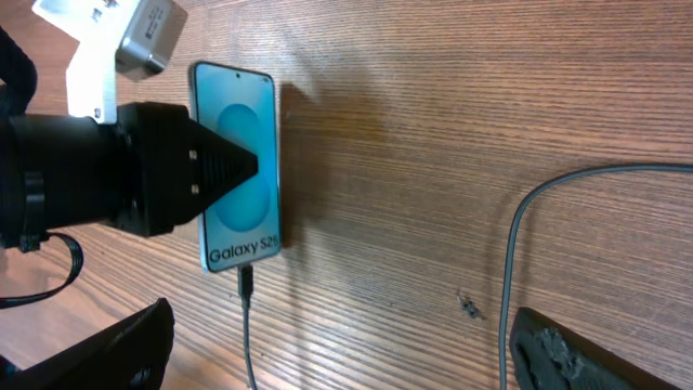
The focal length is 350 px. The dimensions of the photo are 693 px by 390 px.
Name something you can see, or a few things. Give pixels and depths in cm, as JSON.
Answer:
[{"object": "phone", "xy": [240, 225], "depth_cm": 26.0}]

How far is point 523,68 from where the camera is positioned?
20.9cm

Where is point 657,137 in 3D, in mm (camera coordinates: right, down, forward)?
(166, -30, 184)

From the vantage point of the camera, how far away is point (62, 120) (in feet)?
0.548

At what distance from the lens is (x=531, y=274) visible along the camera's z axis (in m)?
0.215

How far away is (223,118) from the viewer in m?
0.245

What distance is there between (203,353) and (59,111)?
0.360m

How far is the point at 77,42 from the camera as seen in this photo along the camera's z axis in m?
0.417

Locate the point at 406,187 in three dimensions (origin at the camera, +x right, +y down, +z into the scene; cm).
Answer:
(4.4, -0.4, 24.6)

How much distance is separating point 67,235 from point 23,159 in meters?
0.348

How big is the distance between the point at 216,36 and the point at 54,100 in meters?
0.289

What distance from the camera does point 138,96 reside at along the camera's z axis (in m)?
0.374

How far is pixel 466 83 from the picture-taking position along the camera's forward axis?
224mm

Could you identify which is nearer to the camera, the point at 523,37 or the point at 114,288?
the point at 523,37

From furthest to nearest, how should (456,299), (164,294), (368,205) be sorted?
(164,294) > (368,205) > (456,299)

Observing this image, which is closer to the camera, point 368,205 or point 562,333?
point 562,333

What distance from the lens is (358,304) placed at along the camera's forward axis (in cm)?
27.0

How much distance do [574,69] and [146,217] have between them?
24.6 centimetres
